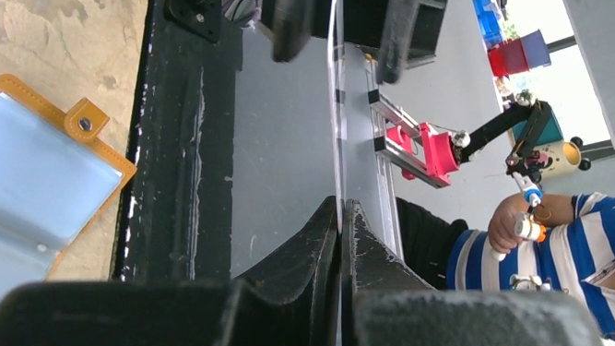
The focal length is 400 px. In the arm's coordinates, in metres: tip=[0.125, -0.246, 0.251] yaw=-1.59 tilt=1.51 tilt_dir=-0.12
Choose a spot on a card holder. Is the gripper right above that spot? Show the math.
Card holder: pixel (47, 174)
Going straight down, the gripper lands at: (17, 293)
Gap right in the image ≈ -0.024 m (as if seen from straight overhead; perspective puts the point's pixel right of the landing spot)
Gap up in the image ≈ 0.067 m
Image right, in the arm's axes = (cos(yaw), sin(yaw)) = (cos(-1.59), sin(-1.59)) = (-0.019, -1.000)
Image up, in the arm's axes = (-sin(yaw), cos(yaw)) = (1.000, -0.019)
Move = gap right × image right + gap up × image up = -0.024 × (-0.019, -1.000) + 0.067 × (1.000, -0.019) = (0.067, 0.023) m
Goal = tip + move = (0.125, -0.246) + (0.067, 0.023) = (0.192, -0.223) m
Length of the move = √(0.067² + 0.023²) = 0.071 m
Lined up (within 0.02 m)? 0.071 ≥ 0.02, so no
